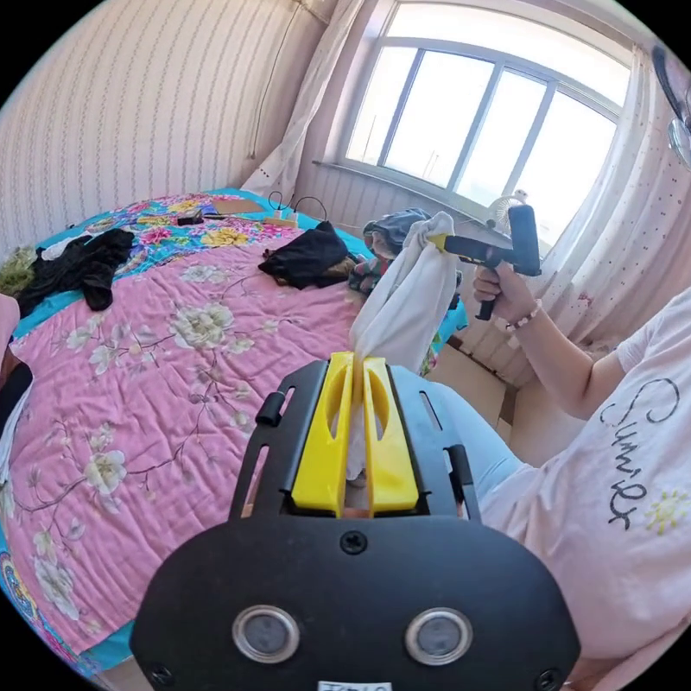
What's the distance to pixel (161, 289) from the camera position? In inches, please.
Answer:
24.2 inches
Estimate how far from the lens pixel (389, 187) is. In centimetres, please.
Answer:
154.9 centimetres
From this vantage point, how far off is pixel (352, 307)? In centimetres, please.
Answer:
77.5 centimetres
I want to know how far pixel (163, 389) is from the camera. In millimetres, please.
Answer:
419 millimetres
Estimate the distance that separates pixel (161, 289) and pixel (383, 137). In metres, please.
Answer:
1.970 metres
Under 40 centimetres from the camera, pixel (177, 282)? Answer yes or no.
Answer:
no
